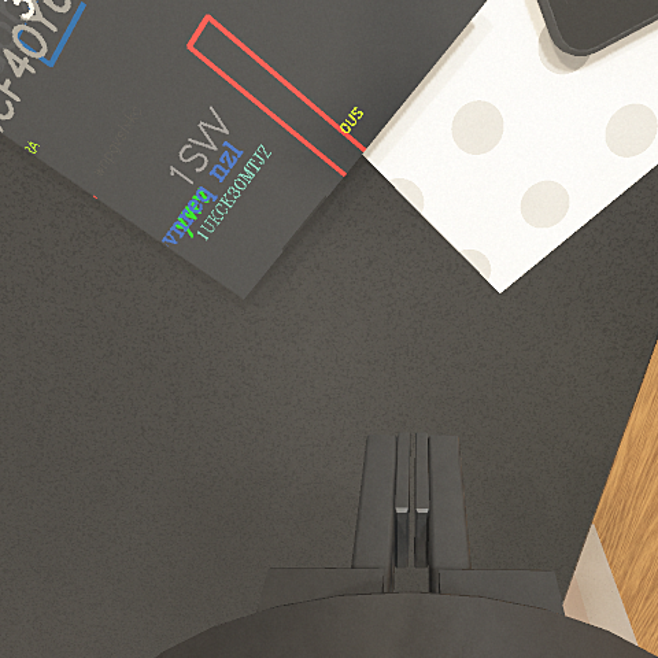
Input: to reach the spot at x=553, y=74 do the jaws go right?
(a) Yes
(b) No
Output: a
Input: Do we move right or left to line up with the spot at x=199, y=476?
(a) right
(b) left
Output: b
Input: What is the depth gap between the gripper fingertips and the spot at x=199, y=476, along the approach direction only?
(a) 18.5 inches
(b) 9.4 inches
(c) 2.4 inches
(d) 4.8 inches
Output: d
Input: Give the vertical distance between the gripper's pointing direction and the spot at x=553, y=74 in the hand-mounted camera view.
(a) up 2.5 inches
(b) down 2.5 inches
Output: a
Input: Which vertical adjustment, up or down in the camera picture, aims the jaws straight at the spot at x=199, y=476?
(a) down
(b) up
Output: a
